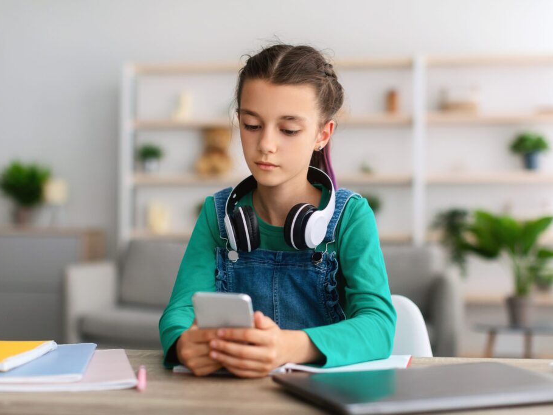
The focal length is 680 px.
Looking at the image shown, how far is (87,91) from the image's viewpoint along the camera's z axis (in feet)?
17.4

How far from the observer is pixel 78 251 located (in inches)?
187

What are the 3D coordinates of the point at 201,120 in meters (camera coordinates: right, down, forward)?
(-0.54, -0.63, 4.93)

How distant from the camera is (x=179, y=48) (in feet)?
17.1

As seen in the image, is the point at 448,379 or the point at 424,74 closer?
the point at 448,379

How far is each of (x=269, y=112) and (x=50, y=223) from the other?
440 cm

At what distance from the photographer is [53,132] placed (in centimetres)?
532

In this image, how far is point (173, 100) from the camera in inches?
202

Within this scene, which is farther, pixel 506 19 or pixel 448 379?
pixel 506 19

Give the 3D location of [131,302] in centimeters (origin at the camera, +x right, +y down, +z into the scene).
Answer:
(-86, 56, 407)

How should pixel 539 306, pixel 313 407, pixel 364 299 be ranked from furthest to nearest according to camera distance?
pixel 539 306
pixel 364 299
pixel 313 407

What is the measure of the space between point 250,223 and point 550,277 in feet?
12.6

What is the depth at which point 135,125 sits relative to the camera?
4979 mm

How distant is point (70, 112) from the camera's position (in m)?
5.31

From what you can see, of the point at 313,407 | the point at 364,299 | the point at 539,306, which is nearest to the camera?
the point at 313,407

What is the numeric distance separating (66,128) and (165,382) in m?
4.81

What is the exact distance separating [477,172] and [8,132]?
3586 mm

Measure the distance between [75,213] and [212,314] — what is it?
15.4ft

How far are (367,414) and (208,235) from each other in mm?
663

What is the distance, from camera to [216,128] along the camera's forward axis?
4955 mm

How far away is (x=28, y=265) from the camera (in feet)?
15.6

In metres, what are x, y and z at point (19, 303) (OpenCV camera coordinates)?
(-1.78, 0.66, 4.75)

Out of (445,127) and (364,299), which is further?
(445,127)
